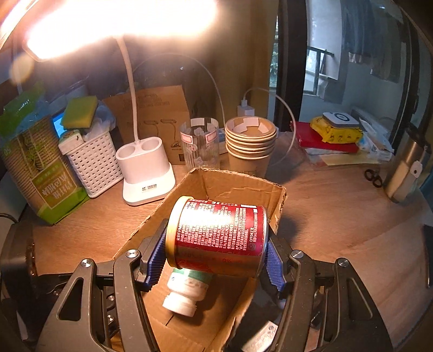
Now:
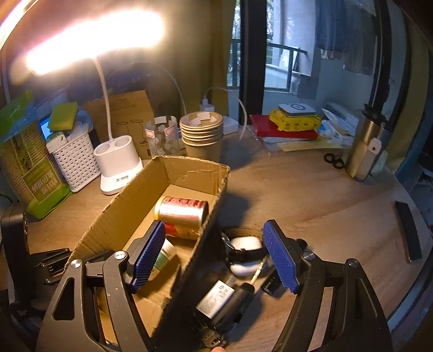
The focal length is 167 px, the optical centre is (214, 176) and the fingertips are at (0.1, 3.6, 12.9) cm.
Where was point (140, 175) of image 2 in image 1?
[175, 192]
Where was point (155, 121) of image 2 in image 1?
[191, 123]
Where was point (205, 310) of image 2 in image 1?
[251, 350]
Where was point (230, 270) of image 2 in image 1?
[278, 306]
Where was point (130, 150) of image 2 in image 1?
[159, 155]
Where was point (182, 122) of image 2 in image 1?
[227, 128]
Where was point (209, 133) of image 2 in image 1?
[261, 146]
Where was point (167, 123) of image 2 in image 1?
[205, 126]
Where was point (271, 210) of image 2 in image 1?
[317, 235]
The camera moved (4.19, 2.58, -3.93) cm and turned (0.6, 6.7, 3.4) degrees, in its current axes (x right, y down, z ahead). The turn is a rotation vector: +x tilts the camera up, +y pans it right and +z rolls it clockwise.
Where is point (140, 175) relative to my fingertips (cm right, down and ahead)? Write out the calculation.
In image 1: (175, 192)
Lens distortion: small
Corrected for the turn = (175, 192) rotated by (-0.6, -6.7, -3.4) degrees = (155, 197)
Parallax in y = 197 - 175 = 22 px
Pixels from centre = 197 - 176 = 21 px
Depth = (focal length × move down - pixels from centre × move ahead) / parallax = (167 × 2.58 - 21 × (-3.93)) / 22 = (430.86 - (-82.53)) / 22 = 513.39 / 22 = 23.3 cm
Right of the camera ≈ -11.1 cm
Down from the camera ≈ -0.2 cm
From the fingertips = (right, down, depth) - fingertips = (-11.1, -0.2, 23.3) - (0.1, 3.6, 12.9) = (-11.2, -3.8, 10.4) cm
Between the fingers? no
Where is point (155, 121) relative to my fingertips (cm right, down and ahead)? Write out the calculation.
In image 1: (191, 123)
Lens distortion: too large to triangulate
Estimated depth ≈ 31.0 cm
Right of the camera ≈ -11.9 cm
Down from the camera ≈ -11.1 cm
From the fingertips = (right, down, depth) - fingertips = (-11.9, -11.1, 31.0) - (0.1, 3.6, 12.9) = (-12.0, -14.7, 18.1) cm
Between the fingers? no
